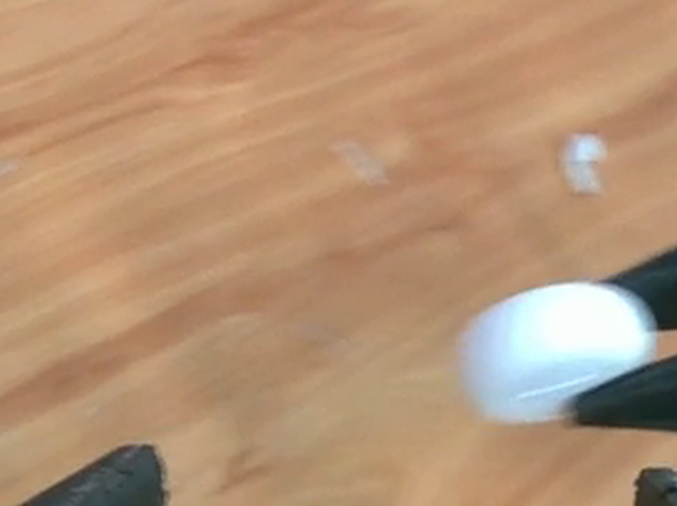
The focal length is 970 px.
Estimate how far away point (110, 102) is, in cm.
40.5
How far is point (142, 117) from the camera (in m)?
0.410
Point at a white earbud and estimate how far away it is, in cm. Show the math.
Position in the image: (554, 341)
Edges: (470, 396), (633, 297)
Apparent size = sqrt((633 - 470)^2 + (396 - 297)^2) = 191 px
True size ≈ 4.8 cm
Depth = focal length * true size / apparent size = 970 * 4.8 / 191 = 24.4 cm
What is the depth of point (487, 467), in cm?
43.3
